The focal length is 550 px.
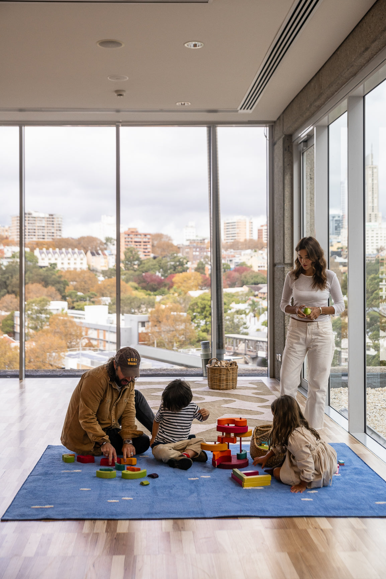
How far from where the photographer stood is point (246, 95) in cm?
527

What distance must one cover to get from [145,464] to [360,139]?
275cm

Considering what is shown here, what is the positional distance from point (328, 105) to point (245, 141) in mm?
2119

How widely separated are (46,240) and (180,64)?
2920 millimetres

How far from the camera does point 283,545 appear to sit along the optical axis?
7.93 feet

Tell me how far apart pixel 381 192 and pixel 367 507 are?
2.06m

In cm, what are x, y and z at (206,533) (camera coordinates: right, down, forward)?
(6, 112, 253)

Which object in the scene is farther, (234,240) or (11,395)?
(234,240)

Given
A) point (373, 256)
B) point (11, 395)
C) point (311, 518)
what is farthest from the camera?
point (11, 395)

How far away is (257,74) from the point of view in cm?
468

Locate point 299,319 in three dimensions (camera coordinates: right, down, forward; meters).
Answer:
(0.76, 0.22, 3.95)

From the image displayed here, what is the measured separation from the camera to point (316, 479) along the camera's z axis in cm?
302

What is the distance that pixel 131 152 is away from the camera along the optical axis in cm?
652

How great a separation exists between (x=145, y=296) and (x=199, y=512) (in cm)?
402

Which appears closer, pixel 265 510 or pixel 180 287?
pixel 265 510

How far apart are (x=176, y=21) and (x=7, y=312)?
13.6 feet

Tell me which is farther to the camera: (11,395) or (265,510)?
(11,395)

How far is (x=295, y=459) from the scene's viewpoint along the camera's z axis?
305cm

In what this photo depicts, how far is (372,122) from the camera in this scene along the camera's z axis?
12.8ft

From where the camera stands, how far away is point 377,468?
132 inches

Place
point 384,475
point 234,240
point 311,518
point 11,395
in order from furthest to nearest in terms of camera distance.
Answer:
point 234,240 → point 11,395 → point 384,475 → point 311,518

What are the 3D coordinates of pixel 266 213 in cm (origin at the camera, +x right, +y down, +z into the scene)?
(89, -92, 666)

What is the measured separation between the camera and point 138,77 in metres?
4.78
